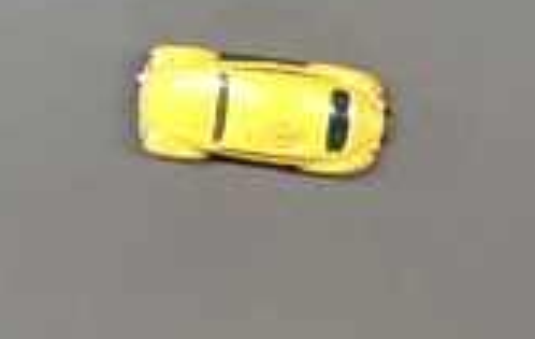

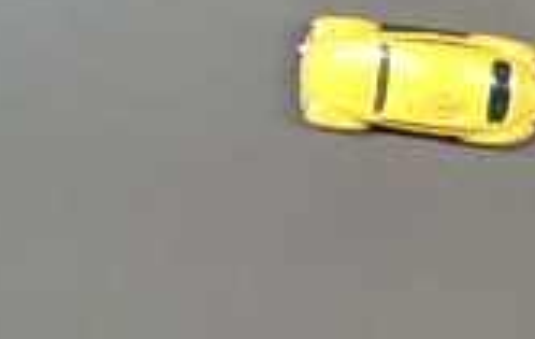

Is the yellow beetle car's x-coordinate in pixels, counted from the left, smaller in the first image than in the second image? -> yes
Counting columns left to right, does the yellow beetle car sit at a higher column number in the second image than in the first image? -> yes
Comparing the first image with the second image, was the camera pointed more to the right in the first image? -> yes
